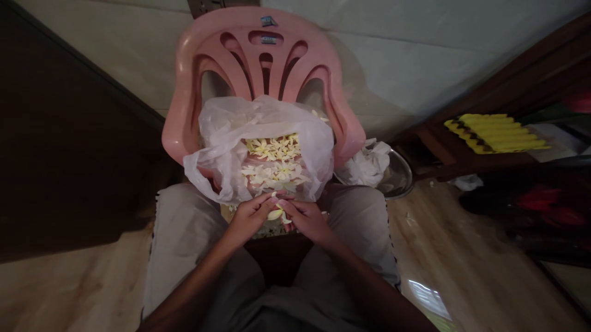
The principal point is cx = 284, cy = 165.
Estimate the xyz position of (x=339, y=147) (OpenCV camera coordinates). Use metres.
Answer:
(0.188, -0.082, 0.501)

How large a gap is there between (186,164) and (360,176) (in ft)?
3.195

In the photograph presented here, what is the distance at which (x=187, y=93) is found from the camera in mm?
406

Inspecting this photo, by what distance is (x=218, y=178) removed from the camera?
0.438 m

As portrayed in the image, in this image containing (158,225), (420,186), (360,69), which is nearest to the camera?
(158,225)

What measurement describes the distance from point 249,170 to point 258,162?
0.219 ft

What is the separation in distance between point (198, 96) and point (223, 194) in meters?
0.408

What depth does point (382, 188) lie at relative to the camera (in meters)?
1.138

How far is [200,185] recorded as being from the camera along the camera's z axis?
0.361 meters

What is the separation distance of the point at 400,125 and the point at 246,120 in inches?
44.15

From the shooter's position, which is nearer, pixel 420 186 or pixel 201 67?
pixel 201 67

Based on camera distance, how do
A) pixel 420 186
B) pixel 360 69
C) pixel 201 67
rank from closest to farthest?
pixel 201 67 → pixel 360 69 → pixel 420 186

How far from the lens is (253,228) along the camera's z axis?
0.263 meters

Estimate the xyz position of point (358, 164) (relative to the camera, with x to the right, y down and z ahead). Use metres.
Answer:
(0.468, -0.008, 0.925)

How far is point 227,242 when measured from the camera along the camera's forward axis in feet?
0.831

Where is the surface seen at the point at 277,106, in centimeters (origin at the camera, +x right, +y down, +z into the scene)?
(-2.1, -24.8, 46.3)

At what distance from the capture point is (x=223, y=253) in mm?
247

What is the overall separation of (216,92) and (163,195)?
586 millimetres

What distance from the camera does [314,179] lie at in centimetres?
39.9

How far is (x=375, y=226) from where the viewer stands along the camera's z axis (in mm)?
351

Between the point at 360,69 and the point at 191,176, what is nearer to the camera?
the point at 191,176

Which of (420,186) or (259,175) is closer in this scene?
(259,175)

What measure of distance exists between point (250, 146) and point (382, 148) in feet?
2.372
